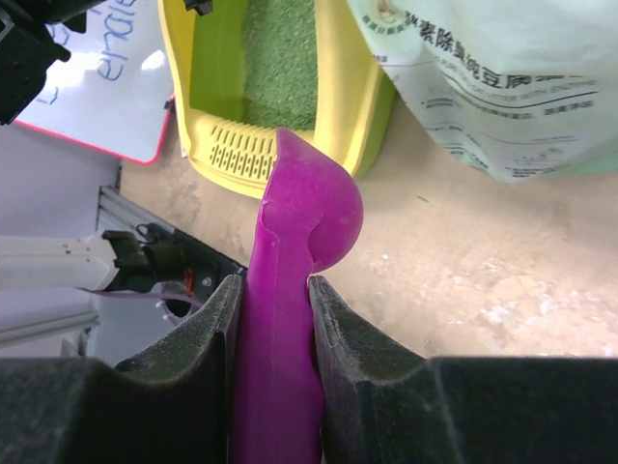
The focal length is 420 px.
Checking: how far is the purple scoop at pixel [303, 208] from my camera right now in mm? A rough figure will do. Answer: 171 mm
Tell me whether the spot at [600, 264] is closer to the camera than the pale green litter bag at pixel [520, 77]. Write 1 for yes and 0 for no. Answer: 0
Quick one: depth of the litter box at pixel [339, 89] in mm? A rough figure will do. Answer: 362 mm
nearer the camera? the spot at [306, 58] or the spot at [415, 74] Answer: the spot at [415, 74]
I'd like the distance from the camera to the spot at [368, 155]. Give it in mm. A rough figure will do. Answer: 427 mm
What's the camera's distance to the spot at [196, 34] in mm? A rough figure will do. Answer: 519 mm
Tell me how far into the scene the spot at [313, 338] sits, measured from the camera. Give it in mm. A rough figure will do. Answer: 112 mm
